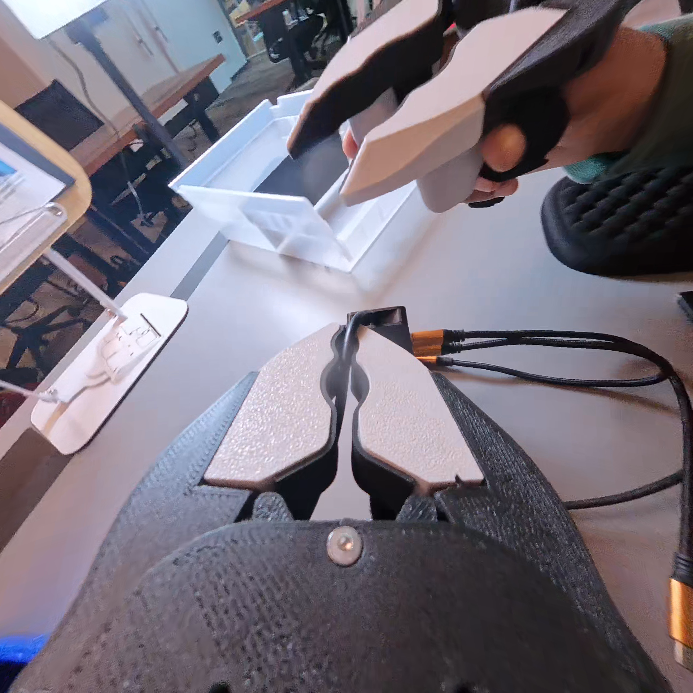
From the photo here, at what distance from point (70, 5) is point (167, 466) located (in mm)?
721

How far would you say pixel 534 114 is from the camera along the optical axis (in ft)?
0.363

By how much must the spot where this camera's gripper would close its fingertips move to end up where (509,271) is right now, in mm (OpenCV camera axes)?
(146, -58, 116)

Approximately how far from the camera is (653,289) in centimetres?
21.0

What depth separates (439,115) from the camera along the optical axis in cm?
9.9

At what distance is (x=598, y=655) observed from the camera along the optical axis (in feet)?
0.128

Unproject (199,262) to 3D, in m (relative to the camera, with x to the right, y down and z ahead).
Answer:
(-0.239, -0.137, 0.473)

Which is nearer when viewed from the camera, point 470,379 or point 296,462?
point 296,462

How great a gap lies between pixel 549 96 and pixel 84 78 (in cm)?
543.7

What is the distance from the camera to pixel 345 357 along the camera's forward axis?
117mm

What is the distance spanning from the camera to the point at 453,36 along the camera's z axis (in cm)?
13.9

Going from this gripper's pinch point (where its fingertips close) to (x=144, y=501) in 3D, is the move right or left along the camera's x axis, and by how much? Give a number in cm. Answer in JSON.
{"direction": "left", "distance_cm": 4.1}

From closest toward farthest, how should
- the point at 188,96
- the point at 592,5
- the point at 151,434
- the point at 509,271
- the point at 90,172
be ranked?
1. the point at 592,5
2. the point at 509,271
3. the point at 151,434
4. the point at 90,172
5. the point at 188,96

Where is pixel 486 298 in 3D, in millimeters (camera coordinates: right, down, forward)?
(122, -42, 254)

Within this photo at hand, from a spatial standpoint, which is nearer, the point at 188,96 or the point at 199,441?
the point at 199,441

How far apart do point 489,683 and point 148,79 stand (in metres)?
5.934

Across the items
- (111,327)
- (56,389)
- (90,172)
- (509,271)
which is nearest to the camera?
(509,271)

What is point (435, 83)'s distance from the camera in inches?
4.13

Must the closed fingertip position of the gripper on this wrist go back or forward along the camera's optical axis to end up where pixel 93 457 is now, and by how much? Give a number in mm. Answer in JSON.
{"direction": "forward", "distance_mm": 176}

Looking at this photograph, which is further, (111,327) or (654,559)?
(111,327)

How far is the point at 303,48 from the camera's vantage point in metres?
2.857

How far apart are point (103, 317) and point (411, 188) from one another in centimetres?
52.7

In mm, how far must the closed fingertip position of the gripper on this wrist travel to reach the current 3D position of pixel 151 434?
283

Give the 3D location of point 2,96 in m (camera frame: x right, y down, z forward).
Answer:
(-3.527, -2.561, 2.983)

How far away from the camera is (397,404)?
0.276 ft

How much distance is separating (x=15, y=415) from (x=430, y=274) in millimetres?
606

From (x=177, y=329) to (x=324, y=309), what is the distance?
220 millimetres
